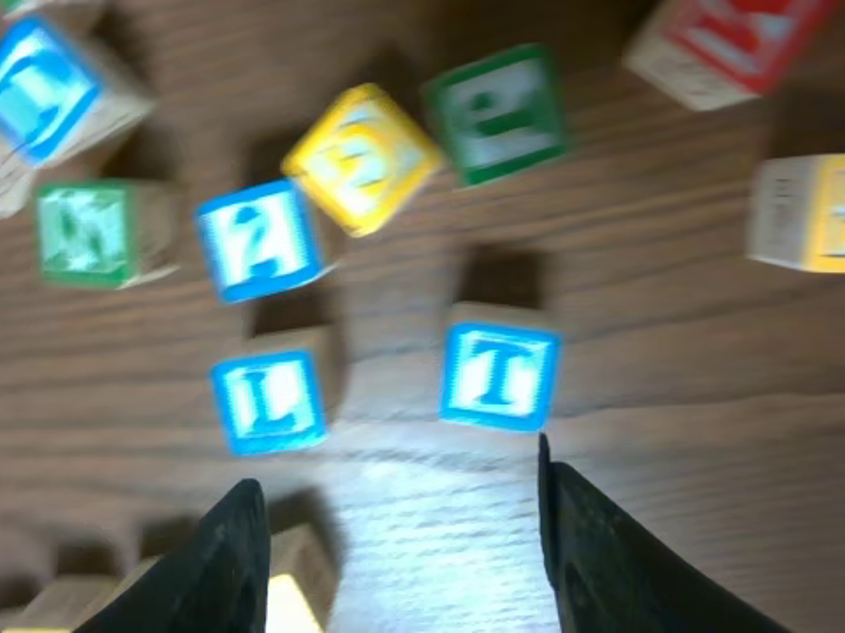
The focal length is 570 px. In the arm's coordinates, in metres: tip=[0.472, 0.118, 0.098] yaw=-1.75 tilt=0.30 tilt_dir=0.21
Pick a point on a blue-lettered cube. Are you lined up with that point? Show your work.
Blue-lettered cube: at (504, 345)
Where the gripper would land: (426, 368)
Error right in the image: about 0.024 m
Error up in the image: about 0.015 m
Image right, in the arm's axes = (cos(yaw), sin(yaw)) = (cos(-1.75), sin(-1.75)) = (-0.178, -0.984)
Image up, in the arm's axes = (-sin(yaw), cos(yaw)) = (0.984, -0.178)
Move = error right * image right + error up * image up = 0.024 * (-0.178, -0.984) + 0.015 * (0.984, -0.178) = (0.010, -0.026) m
New position = tip + move = (0.472, 0.118) + (0.010, -0.026) = (0.482, 0.092) m
Distance to move = sqrt(0.010^2 + (-0.026)^2) = 0.028 m
Lined up (within 0.02 m)? 0.028 >= 0.02, so no
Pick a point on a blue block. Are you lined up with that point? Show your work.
Blue block: at (268, 394)
Where the gripper would land: (426, 368)
Error right in the image: about -0.045 m
Error up in the image: about -0.002 m
Image right, in the arm's axes = (cos(yaw), sin(yaw)) = (cos(-1.75), sin(-1.75)) = (-0.178, -0.984)
Image up, in the arm's axes = (-sin(yaw), cos(yaw)) = (0.984, -0.178)
Move = error right * image right + error up * image up = -0.045 * (-0.178, -0.984) + (-0.002) * (0.984, -0.178) = (0.006, 0.045) m
New position = tip + move = (0.472, 0.118) + (0.006, 0.045) = (0.478, 0.163) m
Distance to move = sqrt(0.006^2 + 0.045^2) = 0.045 m
Lined up (within 0.02 m)? 0.045 >= 0.02, so no
